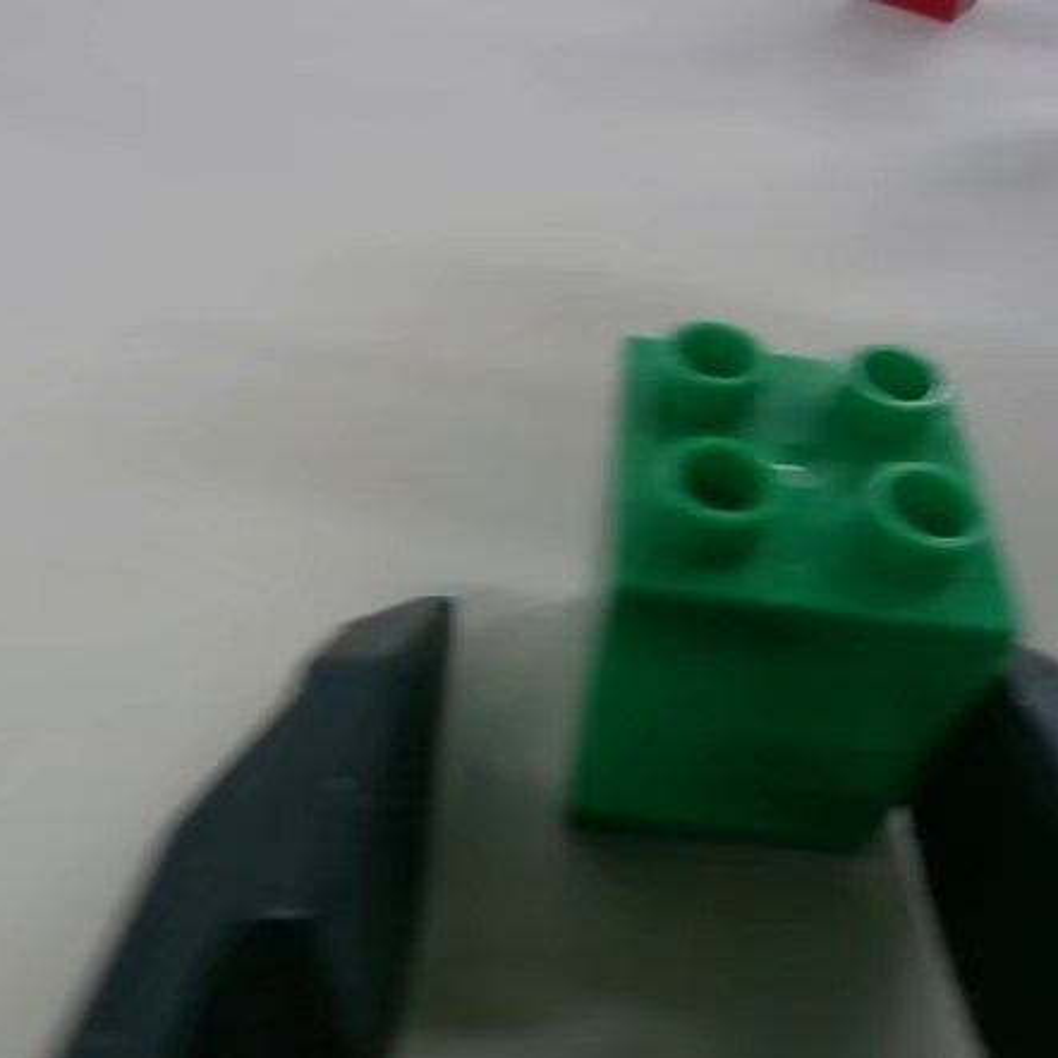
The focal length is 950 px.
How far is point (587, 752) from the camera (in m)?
0.089
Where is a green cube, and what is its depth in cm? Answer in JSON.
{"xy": [791, 599], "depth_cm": 7.1}
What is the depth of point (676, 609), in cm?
7.2
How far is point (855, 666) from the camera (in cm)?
7.4
